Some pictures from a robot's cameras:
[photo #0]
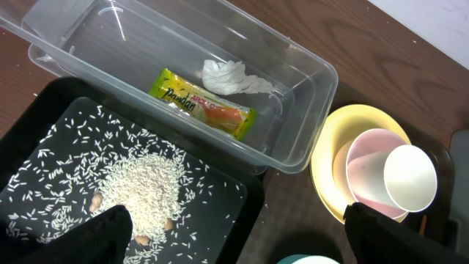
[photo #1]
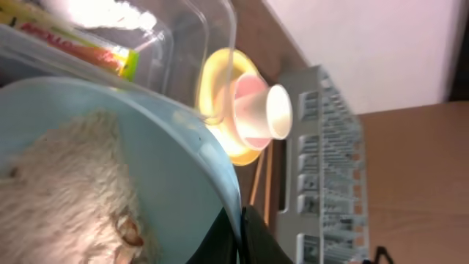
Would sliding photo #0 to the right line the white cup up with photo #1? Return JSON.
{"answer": "no"}
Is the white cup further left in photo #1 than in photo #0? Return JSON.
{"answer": "yes"}
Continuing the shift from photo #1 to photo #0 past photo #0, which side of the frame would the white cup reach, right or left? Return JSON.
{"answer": "right"}
